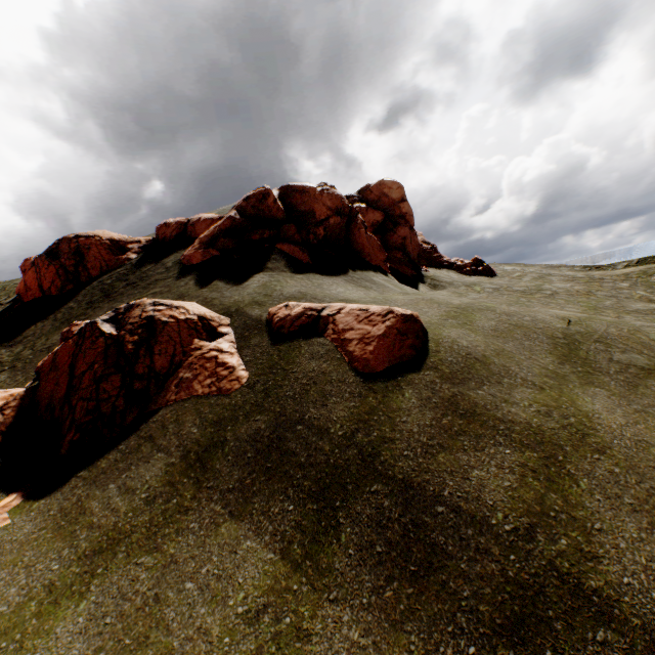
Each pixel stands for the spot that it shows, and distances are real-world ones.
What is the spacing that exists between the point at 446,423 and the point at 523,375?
118 inches

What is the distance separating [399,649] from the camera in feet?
14.1

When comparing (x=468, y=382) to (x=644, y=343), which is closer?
(x=468, y=382)

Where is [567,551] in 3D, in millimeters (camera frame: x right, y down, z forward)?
(3535, 3294, 4824)

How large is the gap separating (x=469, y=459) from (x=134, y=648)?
598cm

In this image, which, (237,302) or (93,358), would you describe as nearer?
(93,358)

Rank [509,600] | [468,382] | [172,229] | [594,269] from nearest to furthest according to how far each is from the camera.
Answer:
[509,600] → [468,382] → [172,229] → [594,269]

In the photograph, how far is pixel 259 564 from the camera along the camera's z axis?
17.7 feet

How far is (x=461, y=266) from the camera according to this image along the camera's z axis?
28297 mm

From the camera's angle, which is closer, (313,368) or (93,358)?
(313,368)

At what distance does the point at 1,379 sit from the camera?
12.6 m

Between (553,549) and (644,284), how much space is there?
87.2ft

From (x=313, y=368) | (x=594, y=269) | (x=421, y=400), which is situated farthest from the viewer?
(x=594, y=269)

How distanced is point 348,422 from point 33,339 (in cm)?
1605

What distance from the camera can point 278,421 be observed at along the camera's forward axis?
24.9 feet

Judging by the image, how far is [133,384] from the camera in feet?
29.9

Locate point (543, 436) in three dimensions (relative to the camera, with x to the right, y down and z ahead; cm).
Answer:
(434, 219, 657)

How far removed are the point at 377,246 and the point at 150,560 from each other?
59.0ft

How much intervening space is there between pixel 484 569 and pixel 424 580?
0.89 meters

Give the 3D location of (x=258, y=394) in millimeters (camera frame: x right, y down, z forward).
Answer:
(-1781, 1729, 8445)

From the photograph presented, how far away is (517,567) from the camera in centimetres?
471

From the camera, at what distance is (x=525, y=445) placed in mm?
6398

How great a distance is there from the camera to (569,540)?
195 inches
